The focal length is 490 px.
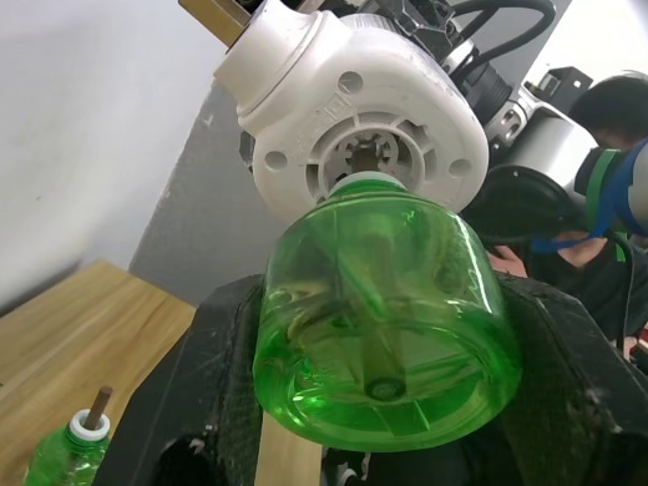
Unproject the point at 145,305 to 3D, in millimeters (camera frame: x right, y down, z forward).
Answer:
(-178, 62, 493)

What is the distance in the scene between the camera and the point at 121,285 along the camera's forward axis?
1.662 ft

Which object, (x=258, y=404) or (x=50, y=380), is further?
(x=50, y=380)

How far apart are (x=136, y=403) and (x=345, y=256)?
0.119ft

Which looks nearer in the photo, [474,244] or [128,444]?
[128,444]

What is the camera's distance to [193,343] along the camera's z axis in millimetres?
71

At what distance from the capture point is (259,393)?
7.9 centimetres

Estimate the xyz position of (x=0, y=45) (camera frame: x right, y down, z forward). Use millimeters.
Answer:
(-173, -106, 266)

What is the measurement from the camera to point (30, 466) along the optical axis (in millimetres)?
277

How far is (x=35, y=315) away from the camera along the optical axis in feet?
1.324

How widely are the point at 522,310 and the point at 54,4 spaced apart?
32.6cm

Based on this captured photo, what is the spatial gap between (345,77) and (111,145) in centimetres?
41.1

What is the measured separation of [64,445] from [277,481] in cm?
17.3

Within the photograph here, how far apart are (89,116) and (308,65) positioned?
1.132 feet

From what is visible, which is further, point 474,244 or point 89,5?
point 89,5

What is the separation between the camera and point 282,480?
0.396 meters

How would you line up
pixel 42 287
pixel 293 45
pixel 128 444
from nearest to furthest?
pixel 128 444
pixel 293 45
pixel 42 287

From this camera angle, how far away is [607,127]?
0.733 m

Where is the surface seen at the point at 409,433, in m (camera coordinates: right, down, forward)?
(0.015, 0.033, 0.085)

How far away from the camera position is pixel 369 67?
4.34 inches

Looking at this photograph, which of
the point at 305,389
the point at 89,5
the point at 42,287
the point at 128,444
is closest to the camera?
the point at 128,444

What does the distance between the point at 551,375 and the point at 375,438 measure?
0.034m

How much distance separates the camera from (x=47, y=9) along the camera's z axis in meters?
0.291
